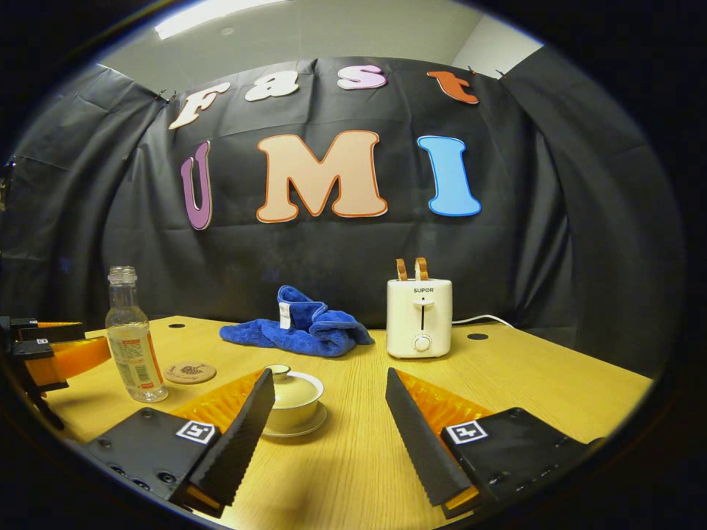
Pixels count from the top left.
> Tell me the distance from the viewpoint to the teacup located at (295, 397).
7.1 inches
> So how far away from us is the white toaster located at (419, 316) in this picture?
16.0 inches
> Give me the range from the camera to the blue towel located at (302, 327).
21.0 inches
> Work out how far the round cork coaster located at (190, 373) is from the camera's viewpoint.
11.0 inches
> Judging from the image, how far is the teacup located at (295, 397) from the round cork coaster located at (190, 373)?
9.5 inches
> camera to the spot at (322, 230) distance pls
25.9 inches
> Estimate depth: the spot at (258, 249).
26.4 inches
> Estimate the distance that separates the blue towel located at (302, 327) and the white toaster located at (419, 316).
11.0 inches
